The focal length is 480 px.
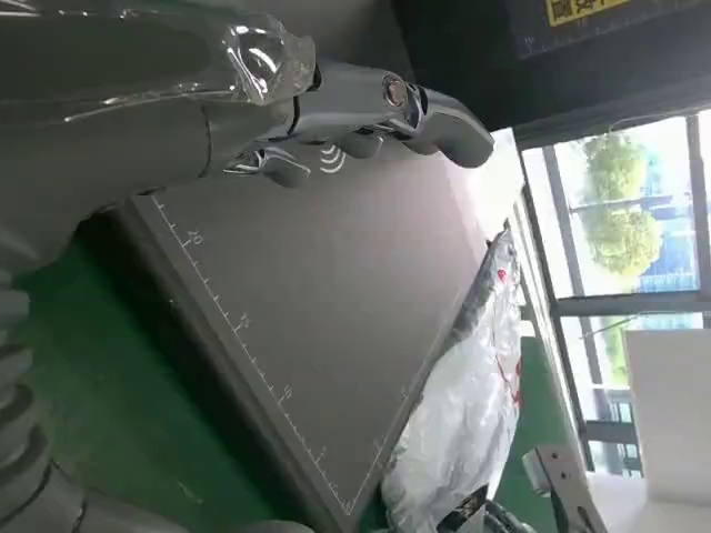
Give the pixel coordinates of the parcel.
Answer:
(460, 412)

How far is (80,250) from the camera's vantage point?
0.21m

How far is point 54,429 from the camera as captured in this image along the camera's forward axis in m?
0.20

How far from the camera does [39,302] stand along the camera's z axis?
197 mm

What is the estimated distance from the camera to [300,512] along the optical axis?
266mm
